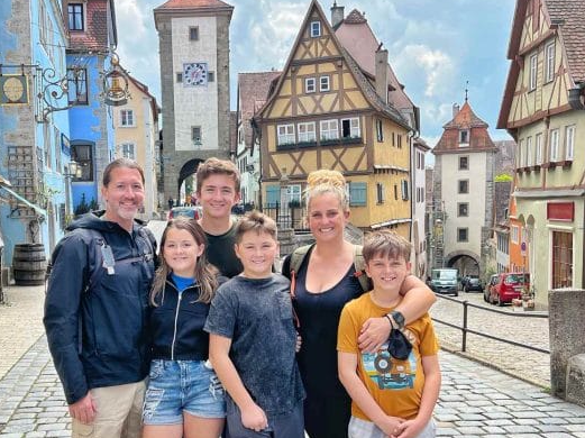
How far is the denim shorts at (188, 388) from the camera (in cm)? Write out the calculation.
Edge pixels: (145, 394), (223, 394)
Actual size ≈ 35.6 cm
Apparent size = 223 - 145 = 78 px
Focal length ≈ 710 px
Depth = focal length * actual size / apparent size = 710 * 35.6 / 78 = 324.1 cm
